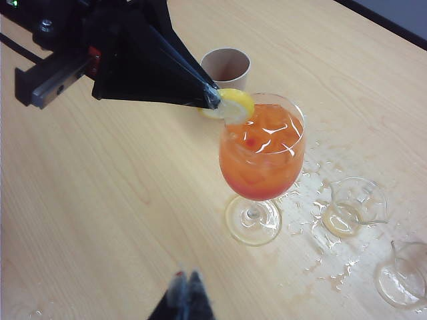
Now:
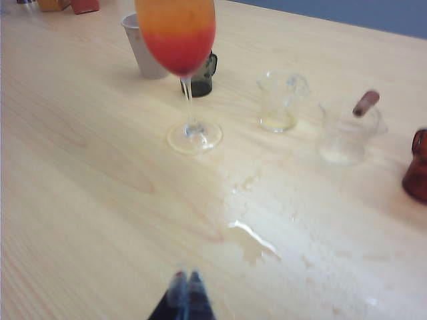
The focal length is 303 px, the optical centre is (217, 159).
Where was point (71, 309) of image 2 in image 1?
out of view
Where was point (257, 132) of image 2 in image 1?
[317, 230]
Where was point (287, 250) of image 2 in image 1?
out of view
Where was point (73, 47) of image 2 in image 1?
hidden
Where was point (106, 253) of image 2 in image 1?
out of view
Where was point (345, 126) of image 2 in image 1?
[414, 248]
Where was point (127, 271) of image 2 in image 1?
out of view
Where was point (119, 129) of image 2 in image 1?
[181, 188]
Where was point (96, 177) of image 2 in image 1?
[155, 250]
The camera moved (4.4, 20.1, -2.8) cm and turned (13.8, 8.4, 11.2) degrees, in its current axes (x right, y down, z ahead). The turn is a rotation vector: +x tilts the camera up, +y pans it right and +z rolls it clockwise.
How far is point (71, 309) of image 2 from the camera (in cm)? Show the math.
Match in image 1: out of view, so can't triangulate
Depth ≈ 25.3 cm
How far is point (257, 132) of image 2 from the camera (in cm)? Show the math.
Match in image 1: (317, 230)
Lens distortion: small
Without the rotation = (317, 230) rotated by (-13.8, -8.4, -11.2) degrees = (295, 290)
Parallax in y = 290 - 132 = 158 px
Pixels from centre = 290 - 159 = 131 px
Depth = (focal length × move down - pixels from centre × move ahead) / parallax = (303 × 20.1 - 131 × (-2.8)) / 158 = (6090.3 - (-366.8)) / 158 = 6457.1 / 158 = 40.9 cm
